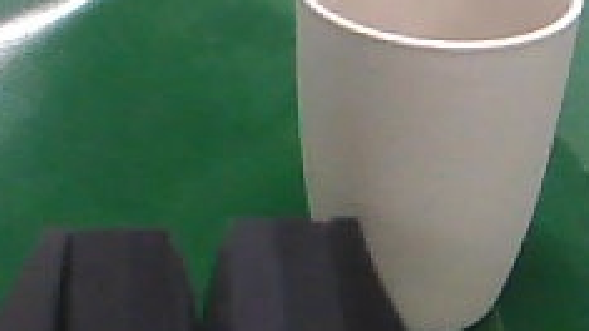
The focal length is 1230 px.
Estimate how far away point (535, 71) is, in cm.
31.0
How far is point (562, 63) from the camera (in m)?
0.32
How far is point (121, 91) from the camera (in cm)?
48.5
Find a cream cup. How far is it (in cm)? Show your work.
Pixel: (439, 121)
Edge pixels: (300, 103), (550, 156)
Size in the image = √((550 − 300)² + (156 − 103)²) = 256 px
Actual size ≈ 6.9 cm
Depth = focal length × actual size ÷ size in the image = 1230 × 6.9 ÷ 256 = 33.2 cm
